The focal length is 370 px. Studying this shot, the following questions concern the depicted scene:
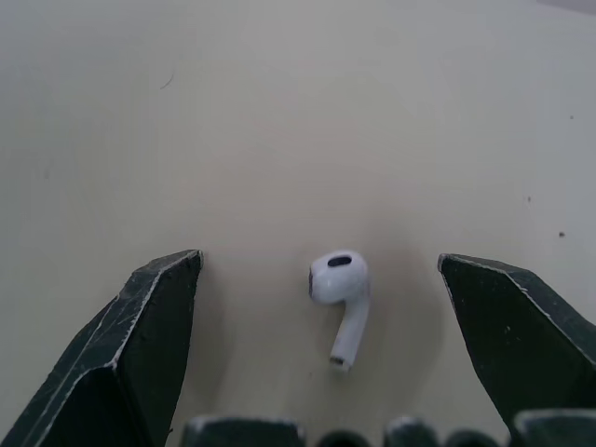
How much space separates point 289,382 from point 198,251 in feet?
0.142

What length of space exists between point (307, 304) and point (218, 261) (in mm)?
28

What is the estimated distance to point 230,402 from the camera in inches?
3.66

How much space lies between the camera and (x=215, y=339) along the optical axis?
9.8 centimetres

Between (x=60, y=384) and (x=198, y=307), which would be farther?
(x=198, y=307)

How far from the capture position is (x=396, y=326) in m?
0.104

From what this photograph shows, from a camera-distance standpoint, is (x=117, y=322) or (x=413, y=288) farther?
(x=413, y=288)

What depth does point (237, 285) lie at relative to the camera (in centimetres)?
10.3

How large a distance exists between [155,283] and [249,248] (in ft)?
0.121

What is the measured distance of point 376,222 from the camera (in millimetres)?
113

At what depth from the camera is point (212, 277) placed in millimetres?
103

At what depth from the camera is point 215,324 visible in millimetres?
99

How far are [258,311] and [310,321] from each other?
0.015m

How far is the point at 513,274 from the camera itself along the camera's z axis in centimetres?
7.5

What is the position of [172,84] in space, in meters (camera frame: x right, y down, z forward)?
(-0.045, -0.050, 0.128)

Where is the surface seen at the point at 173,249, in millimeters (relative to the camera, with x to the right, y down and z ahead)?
(-36, 7, 103)

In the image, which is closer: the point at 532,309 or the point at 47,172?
the point at 532,309

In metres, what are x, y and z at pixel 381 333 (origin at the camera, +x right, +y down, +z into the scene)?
(0.023, 0.031, 0.103)

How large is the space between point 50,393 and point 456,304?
8.8cm

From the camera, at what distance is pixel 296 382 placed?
97mm

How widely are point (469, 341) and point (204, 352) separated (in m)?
0.067
